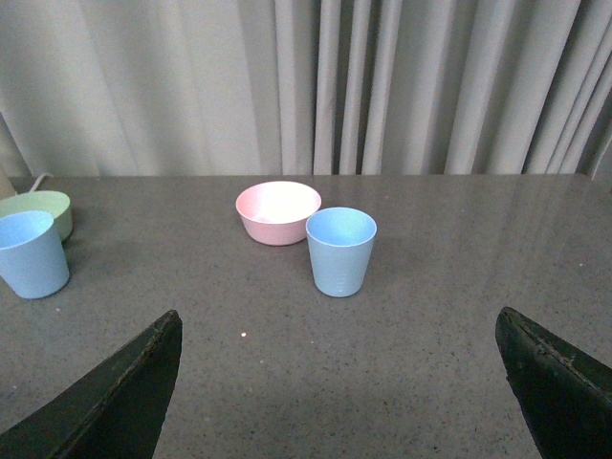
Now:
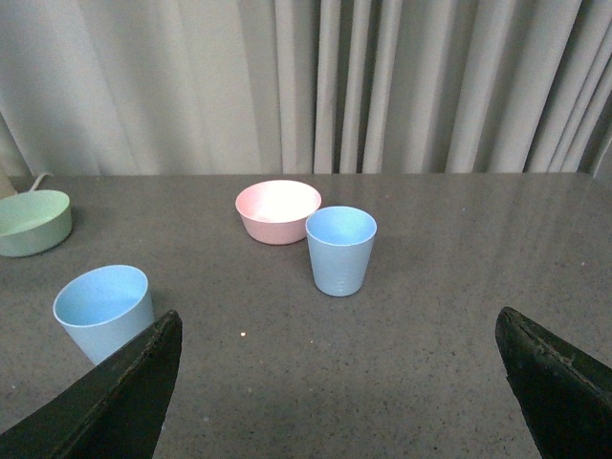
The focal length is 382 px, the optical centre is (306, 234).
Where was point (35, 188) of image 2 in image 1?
[35, 189]
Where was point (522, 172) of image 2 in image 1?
[521, 173]
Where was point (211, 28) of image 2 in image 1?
[212, 29]
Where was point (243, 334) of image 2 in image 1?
[243, 334]
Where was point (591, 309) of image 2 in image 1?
[589, 310]
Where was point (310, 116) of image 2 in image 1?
[310, 117]
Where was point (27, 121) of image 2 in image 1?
[27, 122]
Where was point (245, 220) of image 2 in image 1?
[245, 221]
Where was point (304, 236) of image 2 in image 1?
[304, 237]
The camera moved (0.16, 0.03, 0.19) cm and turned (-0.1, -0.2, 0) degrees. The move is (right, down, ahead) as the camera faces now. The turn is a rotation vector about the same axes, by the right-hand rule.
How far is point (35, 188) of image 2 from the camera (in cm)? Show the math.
Match in image 1: (35, 189)
Lens distortion: small
Corrected for the turn = (35, 189) rotated by (0.1, 0.2, 0) degrees = (37, 188)
Parallax in x = 37 - 35 = 2 px, too small to triangulate
Depth by eye: about 66.4 cm
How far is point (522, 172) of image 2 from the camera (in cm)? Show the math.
Match in image 1: (521, 173)
Lens distortion: small
Corrected for the turn = (521, 173) rotated by (0.1, 0.2, 0) degrees = (523, 172)
Parallax in x = 523 - 522 = 1 px, too small to triangulate
Depth by eye: about 70.2 cm
